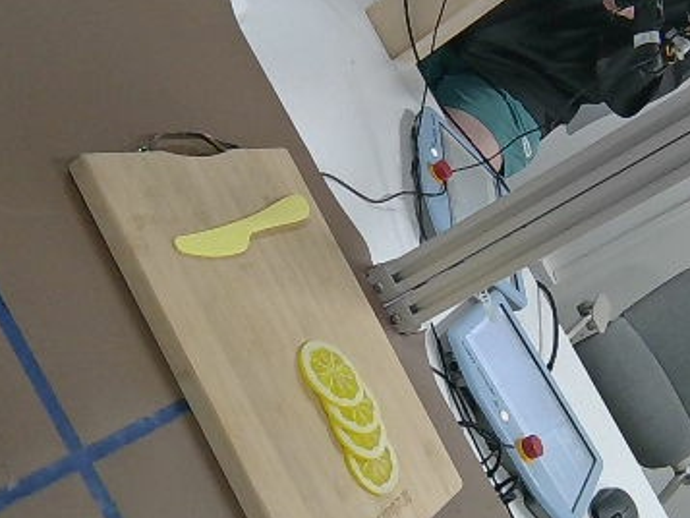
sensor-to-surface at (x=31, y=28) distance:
634 mm
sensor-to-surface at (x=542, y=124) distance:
1740 mm
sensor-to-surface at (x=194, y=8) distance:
816 mm
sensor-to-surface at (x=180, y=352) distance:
566 mm
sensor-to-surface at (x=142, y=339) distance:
567 mm
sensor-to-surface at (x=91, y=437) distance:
501 mm
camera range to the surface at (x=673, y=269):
2555 mm
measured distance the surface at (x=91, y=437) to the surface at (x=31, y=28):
297 mm
